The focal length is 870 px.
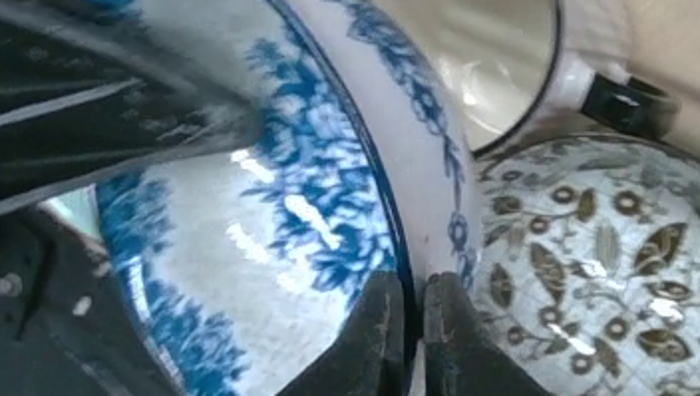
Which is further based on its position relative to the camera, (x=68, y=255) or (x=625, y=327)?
(x=68, y=255)

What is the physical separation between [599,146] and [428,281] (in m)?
0.149

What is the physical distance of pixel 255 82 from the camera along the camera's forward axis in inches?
8.26

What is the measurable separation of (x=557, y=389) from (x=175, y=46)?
19.0cm

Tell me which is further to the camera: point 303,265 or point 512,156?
point 512,156

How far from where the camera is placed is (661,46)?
1.080ft

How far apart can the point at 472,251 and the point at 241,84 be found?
0.263 feet

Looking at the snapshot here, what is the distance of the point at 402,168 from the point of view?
0.468 feet

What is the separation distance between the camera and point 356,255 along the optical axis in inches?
8.19

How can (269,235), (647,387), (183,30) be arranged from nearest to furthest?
(183,30)
(269,235)
(647,387)

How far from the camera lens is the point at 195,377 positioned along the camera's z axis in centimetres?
21.6

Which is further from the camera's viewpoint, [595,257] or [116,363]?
[116,363]

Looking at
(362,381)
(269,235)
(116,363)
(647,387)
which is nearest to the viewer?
(362,381)

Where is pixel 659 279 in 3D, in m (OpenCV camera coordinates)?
(0.112, 0.029, 0.303)

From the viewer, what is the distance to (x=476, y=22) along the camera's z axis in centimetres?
34.6

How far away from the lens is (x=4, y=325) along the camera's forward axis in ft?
1.775

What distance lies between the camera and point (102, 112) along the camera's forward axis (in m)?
0.206

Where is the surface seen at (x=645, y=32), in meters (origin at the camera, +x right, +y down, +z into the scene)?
(0.117, -0.065, 0.332)

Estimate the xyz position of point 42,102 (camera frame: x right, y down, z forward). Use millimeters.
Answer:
(-69, -21, 201)

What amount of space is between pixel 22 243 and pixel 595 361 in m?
0.353

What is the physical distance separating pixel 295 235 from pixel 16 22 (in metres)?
0.080

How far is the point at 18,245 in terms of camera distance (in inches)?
20.70
